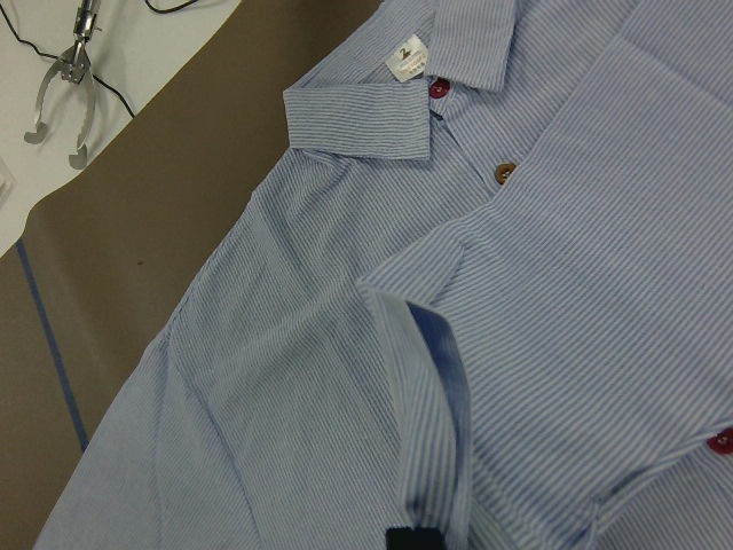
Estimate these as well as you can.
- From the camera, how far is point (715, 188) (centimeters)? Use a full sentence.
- The distance from the camera to point (715, 188) is 25.7 centimeters.
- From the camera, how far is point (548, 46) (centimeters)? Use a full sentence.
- The distance from the camera to point (548, 46) is 30.2 centimeters.
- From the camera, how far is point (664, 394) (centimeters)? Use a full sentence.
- The distance from the camera to point (664, 394) is 25.4 centimeters.
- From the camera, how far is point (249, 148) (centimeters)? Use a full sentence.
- The distance from the camera to point (249, 148) is 39.4 centimeters.
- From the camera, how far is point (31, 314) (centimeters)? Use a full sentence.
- The distance from the camera to point (31, 314) is 48.0 centimeters.
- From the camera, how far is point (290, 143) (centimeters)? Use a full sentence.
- The distance from the camera to point (290, 143) is 36.9 centimeters.
